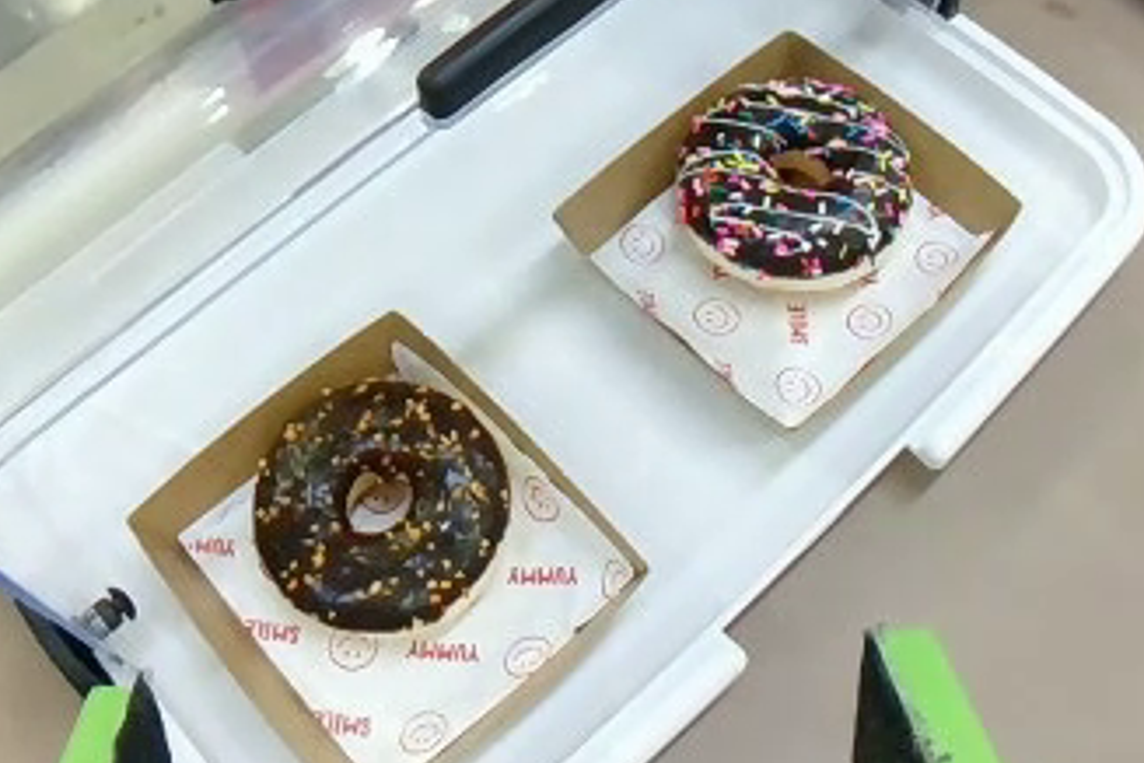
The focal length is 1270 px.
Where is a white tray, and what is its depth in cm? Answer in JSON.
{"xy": [435, 229], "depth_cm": 52.6}
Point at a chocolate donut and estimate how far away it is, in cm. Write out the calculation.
Location: (390, 579)
Edges: (257, 505), (509, 505)
Size in the image = 509 - 257 = 252 px
True size ≈ 9.0 cm
Depth = focal length × true size / size in the image = 1270 × 9.0 / 252 = 45.4 cm
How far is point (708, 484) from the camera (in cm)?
45.8
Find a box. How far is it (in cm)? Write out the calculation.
Location: (218, 470)
Edges: (256, 409), (516, 712)
Size in the image = √((516 - 256)² + (712 - 409)²) = 399 px
True size ≈ 14.6 cm
Depth = focal length × true size / size in the image = 1270 × 14.6 / 399 = 46.5 cm
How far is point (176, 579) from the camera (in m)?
0.435
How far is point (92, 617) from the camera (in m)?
0.407
